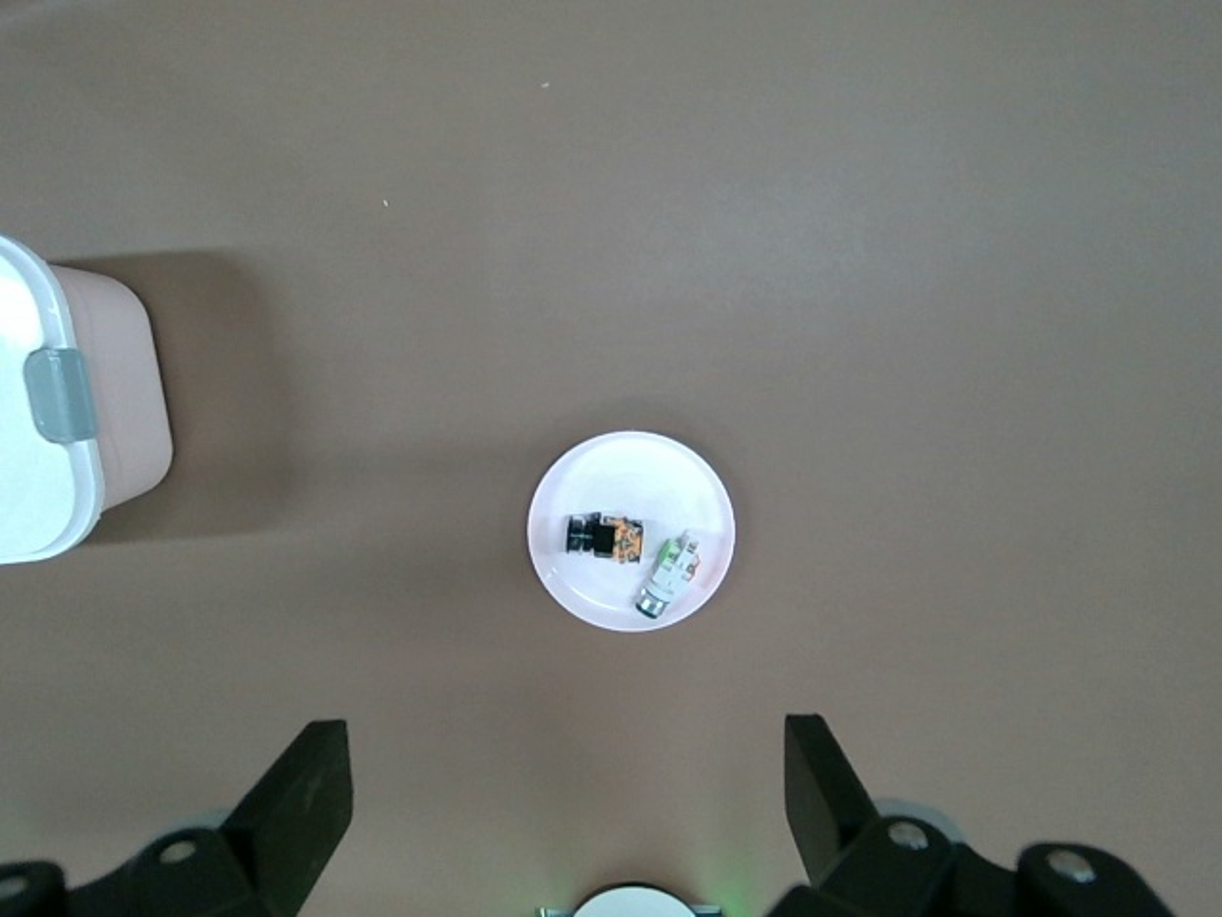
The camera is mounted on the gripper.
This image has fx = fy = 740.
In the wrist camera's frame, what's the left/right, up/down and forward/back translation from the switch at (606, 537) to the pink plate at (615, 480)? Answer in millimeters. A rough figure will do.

8 millimetres to the right, 50 millimetres up, 14 millimetres forward

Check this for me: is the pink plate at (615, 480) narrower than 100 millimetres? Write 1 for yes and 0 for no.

0

